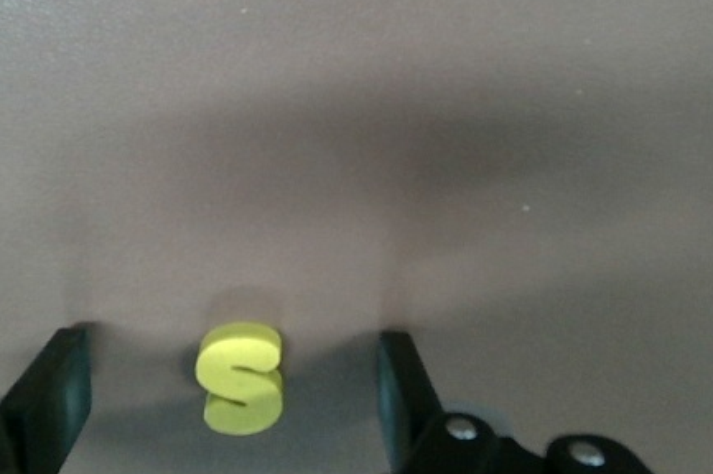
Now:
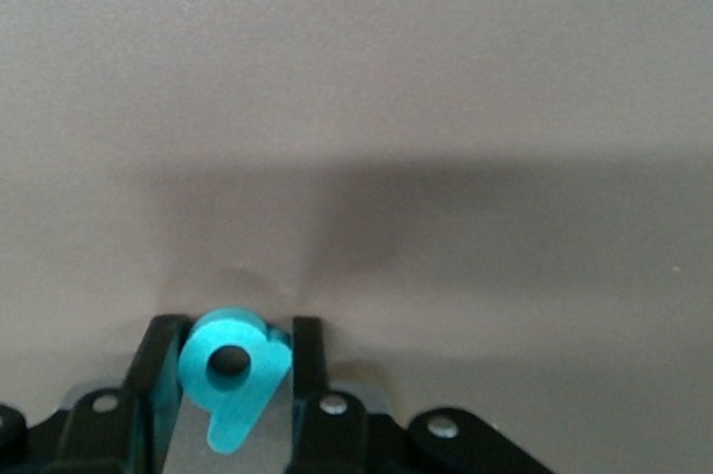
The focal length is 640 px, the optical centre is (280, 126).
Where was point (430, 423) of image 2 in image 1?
on the gripper
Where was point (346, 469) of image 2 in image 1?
on the gripper
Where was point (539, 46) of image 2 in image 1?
[260, 321]
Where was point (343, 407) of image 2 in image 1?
on the gripper
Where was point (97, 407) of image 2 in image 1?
on the gripper
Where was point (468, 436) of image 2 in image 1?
on the gripper
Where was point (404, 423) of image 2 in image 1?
on the gripper
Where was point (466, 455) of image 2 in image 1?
on the gripper
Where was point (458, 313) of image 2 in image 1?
out of view
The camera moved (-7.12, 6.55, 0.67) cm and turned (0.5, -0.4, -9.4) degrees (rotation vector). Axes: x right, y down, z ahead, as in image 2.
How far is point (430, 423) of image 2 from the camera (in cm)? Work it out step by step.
Same point in image 1: it moves with the camera, so can't triangulate
Depth ≈ 11.0 cm
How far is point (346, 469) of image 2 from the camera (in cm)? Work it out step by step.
Same point in image 1: it moves with the camera, so can't triangulate
Depth ≈ 9.4 cm
